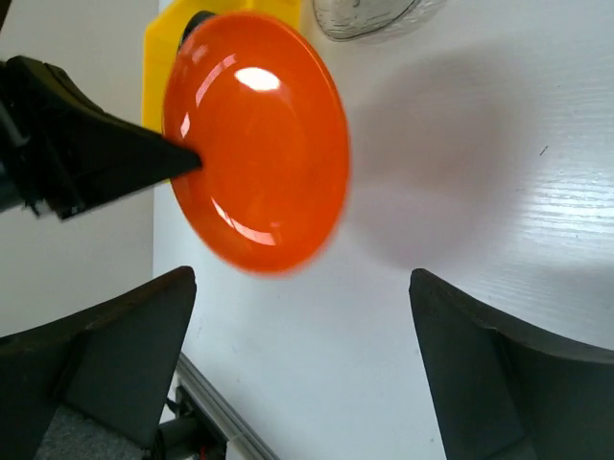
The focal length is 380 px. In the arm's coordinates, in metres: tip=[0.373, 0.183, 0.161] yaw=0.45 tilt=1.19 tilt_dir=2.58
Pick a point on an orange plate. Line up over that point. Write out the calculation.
Orange plate: at (252, 101)
Spot straight below the gripper: (488, 263)
Error right in the picture ≈ -0.075 m
Error up in the picture ≈ 0.095 m
Picture right, in the arm's axes = (cos(yaw), sin(yaw)) = (cos(0.45), sin(0.45)) = (0.900, 0.435)
Picture up, in the arm's axes = (-sin(yaw), cos(yaw)) = (-0.435, 0.900)
Move = error right × picture right + error up × picture up = -0.075 × (0.900, 0.435) + 0.095 × (-0.435, 0.900) = (-0.109, 0.053) m
Goal = tip + move = (0.373, 0.183) + (-0.109, 0.053) = (0.264, 0.236) m
Length of the move = √((-0.109)² + 0.053²) = 0.121 m
Lined up before moving (within 0.02 m)? 0.121 ≥ 0.02, so no
